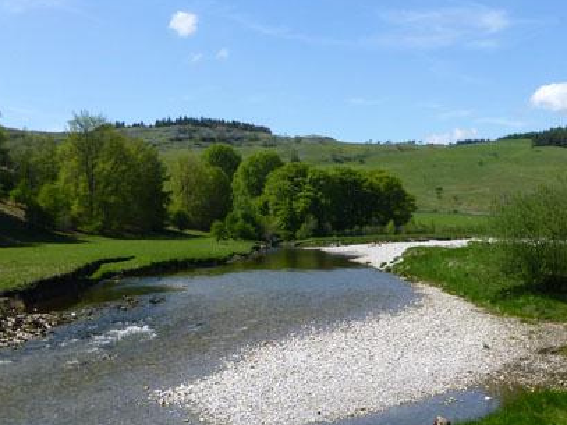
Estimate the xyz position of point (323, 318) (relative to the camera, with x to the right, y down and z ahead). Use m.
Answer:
(2.39, 6.12, 36.35)

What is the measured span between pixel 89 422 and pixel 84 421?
24 centimetres

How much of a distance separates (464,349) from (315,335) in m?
7.53

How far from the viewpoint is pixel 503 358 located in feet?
86.3

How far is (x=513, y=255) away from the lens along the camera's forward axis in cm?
3711

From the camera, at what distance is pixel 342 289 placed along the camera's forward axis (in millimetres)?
48869

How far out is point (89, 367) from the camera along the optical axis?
2628cm

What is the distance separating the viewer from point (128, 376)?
24.9 meters

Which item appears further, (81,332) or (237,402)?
(81,332)

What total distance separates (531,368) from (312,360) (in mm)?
8834

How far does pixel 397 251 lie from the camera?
81272 millimetres

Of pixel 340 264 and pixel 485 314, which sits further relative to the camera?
pixel 340 264

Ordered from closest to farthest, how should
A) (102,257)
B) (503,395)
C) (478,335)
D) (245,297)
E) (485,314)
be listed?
(503,395)
(478,335)
(485,314)
(245,297)
(102,257)

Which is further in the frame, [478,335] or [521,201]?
[521,201]

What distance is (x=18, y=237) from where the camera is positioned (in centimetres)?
7447

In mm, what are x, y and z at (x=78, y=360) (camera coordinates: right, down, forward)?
(-9115, 6422, 27303)

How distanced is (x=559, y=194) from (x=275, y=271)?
32074 mm

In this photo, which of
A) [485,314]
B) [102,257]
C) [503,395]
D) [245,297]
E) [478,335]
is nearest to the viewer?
[503,395]

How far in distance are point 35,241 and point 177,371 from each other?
182 feet

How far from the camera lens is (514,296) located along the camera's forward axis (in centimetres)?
3784

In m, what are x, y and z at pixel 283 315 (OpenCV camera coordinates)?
(-0.02, 6.12, 37.30)

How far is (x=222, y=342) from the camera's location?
3062 cm

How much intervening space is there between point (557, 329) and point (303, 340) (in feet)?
43.0
